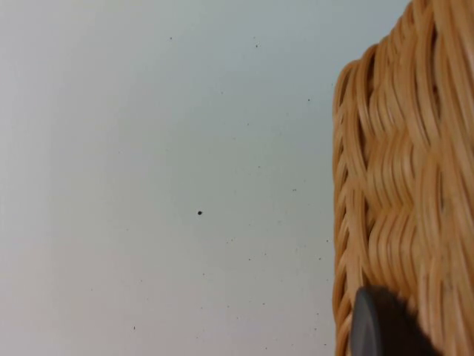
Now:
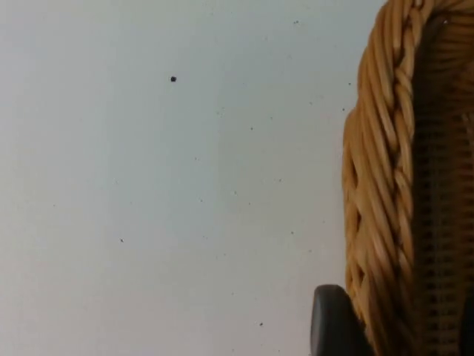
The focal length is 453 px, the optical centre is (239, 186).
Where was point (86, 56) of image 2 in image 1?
[140, 184]
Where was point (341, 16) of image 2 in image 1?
[327, 190]
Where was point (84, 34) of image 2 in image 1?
[143, 168]
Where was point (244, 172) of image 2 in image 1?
[236, 292]
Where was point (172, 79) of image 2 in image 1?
[199, 213]
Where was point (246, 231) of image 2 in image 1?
[229, 341]
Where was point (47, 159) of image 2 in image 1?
[93, 253]
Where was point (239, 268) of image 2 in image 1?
out of view
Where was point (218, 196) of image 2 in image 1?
[213, 307]
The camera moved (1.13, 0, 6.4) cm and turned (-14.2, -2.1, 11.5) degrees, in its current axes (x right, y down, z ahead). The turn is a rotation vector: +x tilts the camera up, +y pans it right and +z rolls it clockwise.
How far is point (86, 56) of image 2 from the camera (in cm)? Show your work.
In image 1: (140, 184)
Lens distortion: small
Without the rotation = (140, 184) rotated by (14.2, 2.1, -11.5) degrees = (145, 89)
Disparity in x = 145 - 86 = 59 px
Pixels from centre = 145 - 239 = -94 px
Depth = (focal length · move right - pixels from centre · move ahead) / disparity = (453 · 1.13 - (-94) · 6.4) / 59 = (511.89 - (-601.6)) / 59 = 1113.49 / 59 = 18.9 cm
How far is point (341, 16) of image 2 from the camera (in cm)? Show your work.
In image 1: (327, 190)
Lens distortion: small
Without the rotation = (327, 190) rotated by (14.2, 2.1, -11.5) degrees = (335, 56)
Disparity in y = 56 - 16 = 40 px
Pixels from centre = 56 - 186 = -130 px
Depth = (focal length · move down - pixels from centre · move ahead) / disparity = (453 · 0 - (-130) · 6.4) / 40 = (0 - (-832)) / 40 = 832 / 40 = 20.8 cm
